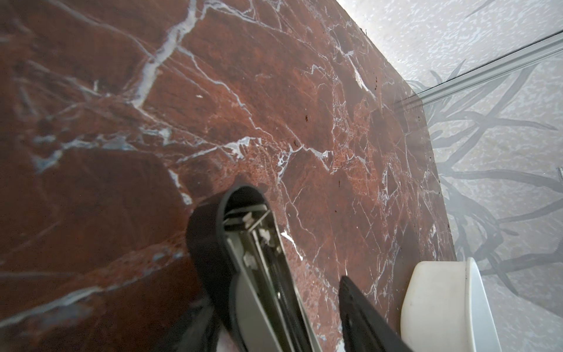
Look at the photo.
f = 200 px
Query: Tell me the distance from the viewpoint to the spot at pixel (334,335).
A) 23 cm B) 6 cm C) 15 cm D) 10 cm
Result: C
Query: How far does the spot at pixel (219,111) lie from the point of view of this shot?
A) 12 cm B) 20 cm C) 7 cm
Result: A
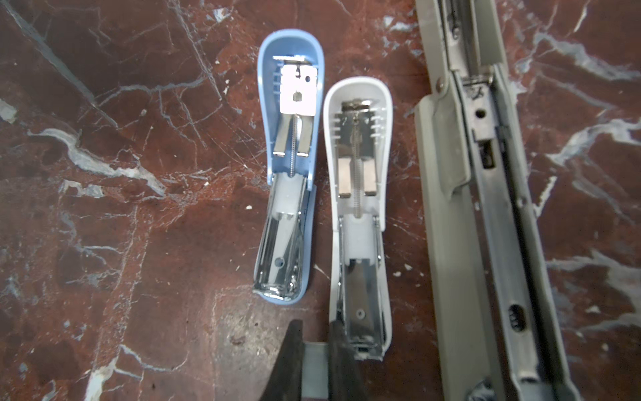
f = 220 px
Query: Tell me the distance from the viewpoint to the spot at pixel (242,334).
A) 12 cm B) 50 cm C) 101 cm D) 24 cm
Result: A
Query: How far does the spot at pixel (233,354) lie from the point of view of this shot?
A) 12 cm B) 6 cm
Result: A
